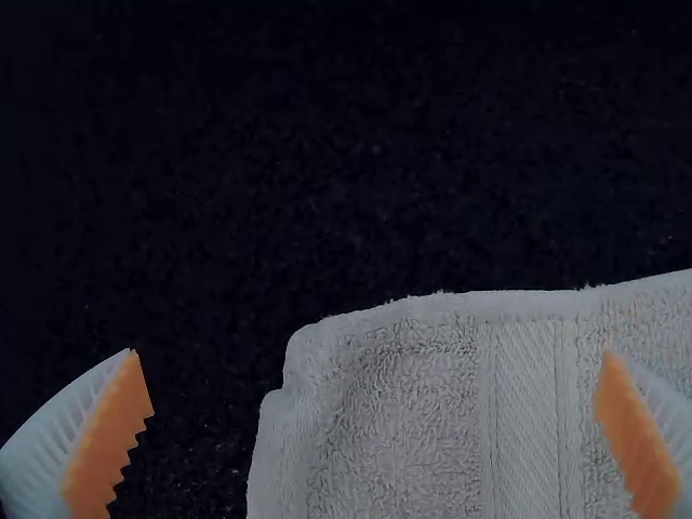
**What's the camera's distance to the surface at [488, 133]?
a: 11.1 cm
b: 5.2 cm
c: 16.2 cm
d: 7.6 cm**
c

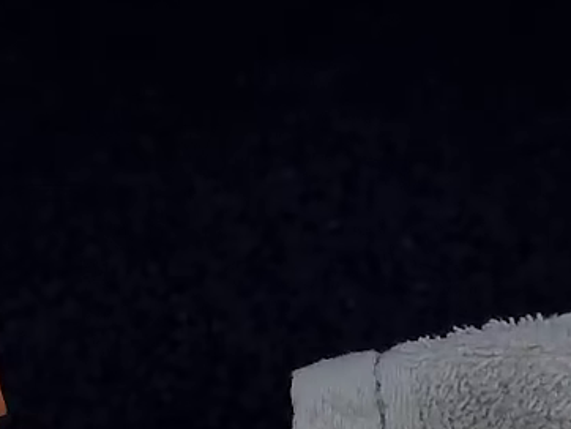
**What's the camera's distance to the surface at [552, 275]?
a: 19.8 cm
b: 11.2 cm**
a

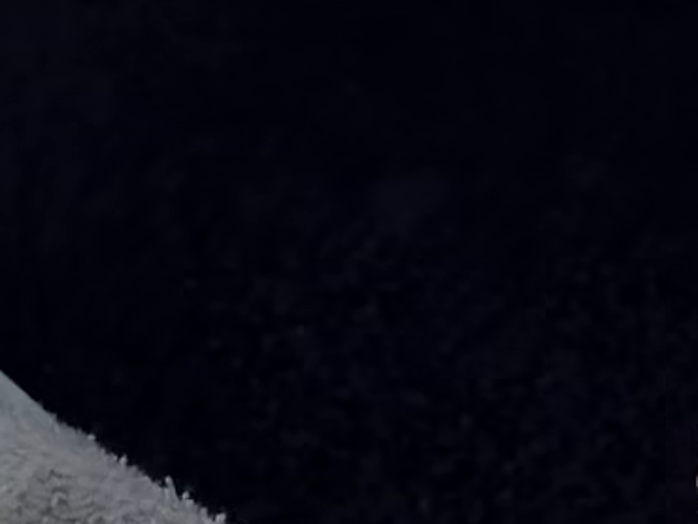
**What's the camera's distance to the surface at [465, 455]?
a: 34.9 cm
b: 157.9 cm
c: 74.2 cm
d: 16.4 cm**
d

